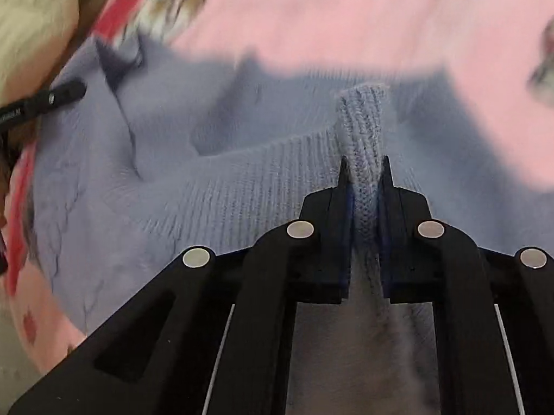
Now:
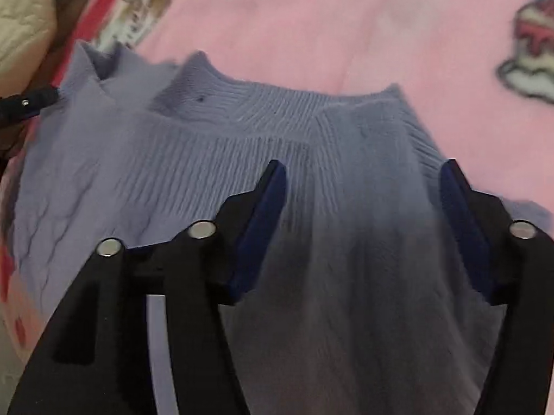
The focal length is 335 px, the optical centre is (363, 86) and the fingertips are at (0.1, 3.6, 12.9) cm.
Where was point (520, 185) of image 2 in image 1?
[550, 177]
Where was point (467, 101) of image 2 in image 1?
[505, 103]
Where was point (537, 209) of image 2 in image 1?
out of view
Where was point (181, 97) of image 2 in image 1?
[239, 96]
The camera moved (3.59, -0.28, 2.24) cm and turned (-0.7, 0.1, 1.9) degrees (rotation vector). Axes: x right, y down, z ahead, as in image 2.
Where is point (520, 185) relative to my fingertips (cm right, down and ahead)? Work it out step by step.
Same point in image 1: (550, 177)
Lens distortion: too large to triangulate
Depth: about 16.6 cm
Right of the camera: about 8.8 cm
Down from the camera: about 5.5 cm
Offset = (right, down, depth) - fingertips = (8.8, 5.5, 16.6) - (0.1, 3.6, 12.9) = (8.7, 1.9, 3.7) cm
Is that point where the fingertips would close? no
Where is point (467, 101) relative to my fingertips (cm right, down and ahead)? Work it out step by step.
Same point in image 1: (505, 103)
Lens distortion: too large to triangulate
Depth: about 20.1 cm
Right of the camera: about 6.5 cm
Down from the camera: about 0.9 cm
Offset = (right, down, depth) - fingertips = (6.5, 0.9, 20.1) - (0.1, 3.6, 12.9) = (6.4, -2.7, 7.2) cm
Is that point where the fingertips would close? no
